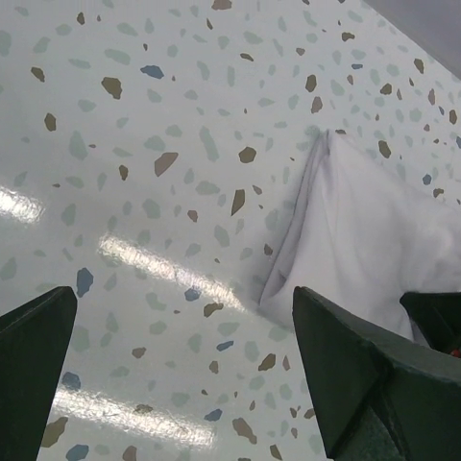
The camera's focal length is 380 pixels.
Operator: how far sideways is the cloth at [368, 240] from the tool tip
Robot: 18.2 cm right
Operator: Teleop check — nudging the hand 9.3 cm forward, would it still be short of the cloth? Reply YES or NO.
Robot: YES
